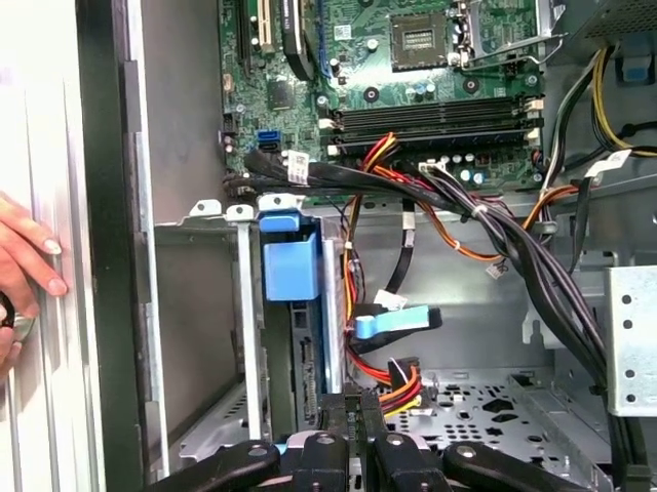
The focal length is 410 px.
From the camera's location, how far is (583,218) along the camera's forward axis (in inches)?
9.03

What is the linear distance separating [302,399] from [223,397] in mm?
129

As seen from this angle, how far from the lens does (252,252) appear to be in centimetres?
19.0

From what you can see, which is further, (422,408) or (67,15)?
(67,15)

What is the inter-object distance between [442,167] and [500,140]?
4.9cm

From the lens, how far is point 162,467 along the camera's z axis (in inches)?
7.17

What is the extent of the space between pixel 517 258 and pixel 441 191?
0.197ft

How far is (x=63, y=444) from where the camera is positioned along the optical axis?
1.235ft

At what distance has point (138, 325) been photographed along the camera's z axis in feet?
0.586

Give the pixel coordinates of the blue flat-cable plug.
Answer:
(396,326)

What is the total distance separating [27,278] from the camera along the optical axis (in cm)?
36.4

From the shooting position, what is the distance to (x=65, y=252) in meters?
0.371

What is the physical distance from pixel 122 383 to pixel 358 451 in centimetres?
11.3

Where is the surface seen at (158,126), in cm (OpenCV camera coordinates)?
(-9.8, -7.2, 23.6)

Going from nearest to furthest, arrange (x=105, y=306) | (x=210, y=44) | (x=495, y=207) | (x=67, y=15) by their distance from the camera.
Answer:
(x=105, y=306) < (x=495, y=207) < (x=210, y=44) < (x=67, y=15)

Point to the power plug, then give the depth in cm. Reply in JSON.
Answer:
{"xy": [400, 371], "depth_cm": 21.1}

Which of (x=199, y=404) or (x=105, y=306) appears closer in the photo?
(x=105, y=306)

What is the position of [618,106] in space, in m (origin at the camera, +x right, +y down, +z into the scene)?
(0.218, -0.108, 0.300)

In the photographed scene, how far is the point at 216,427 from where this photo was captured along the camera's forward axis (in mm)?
223
